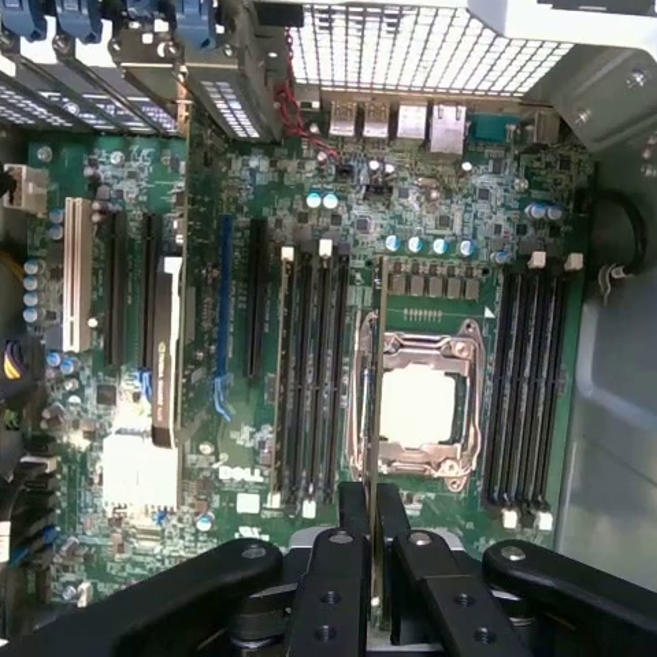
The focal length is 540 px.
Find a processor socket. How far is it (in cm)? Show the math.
Location: (427, 407)
Edge pixels: (411, 474), (419, 335)
Size in pixels = sqrt((419 - 411)**2 + (474 - 335)**2) = 139 px
Real size ~ 8.2 cm
Distance from the camera = focal length * real size / size in pixels = 540 * 8.2 / 139 = 31.9 cm
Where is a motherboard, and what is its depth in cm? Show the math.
Location: (271, 325)
Edge pixels: (45, 360), (577, 335)
Size in pixels = sqrt((577 - 45)**2 + (360 - 335)**2) = 533 px
Real size ~ 30.7 cm
Distance from the camera = focal length * real size / size in pixels = 540 * 30.7 / 533 = 31.1 cm
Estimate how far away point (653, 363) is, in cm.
24.2
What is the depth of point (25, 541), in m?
0.304
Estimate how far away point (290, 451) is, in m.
0.315
